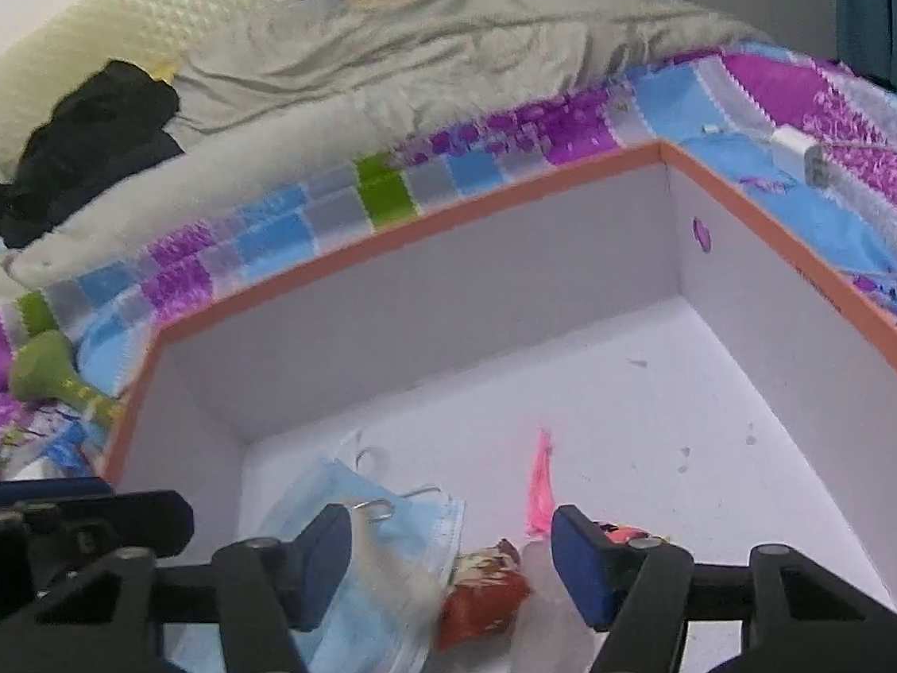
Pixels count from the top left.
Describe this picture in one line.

A gripper reaches over an open white box holding a blue face mask and some small wrapper-like bits, set on a colourful cloth.

Confirm or deny: the red packet at pixel (481, 591) is wider than 1 inch. (Y/N)

Y.

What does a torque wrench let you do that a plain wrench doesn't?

It lets you tighten a fastener to a specific set torque.

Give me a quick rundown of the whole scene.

A white open box with an orange-pink rim sits on a multicoloured patterned cloth, with dark gripper fingers at the bottom of the frame. Inside it are a light blue face mask, a crumpled red wrapper, a bright pink strip and a few other small items. Behind it are a rumpled beige cover and a bunched-up black cloth, and a green object lies off to the left.

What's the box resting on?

It's on a bed or similar soft surface covered with a colourful patterned cloth.

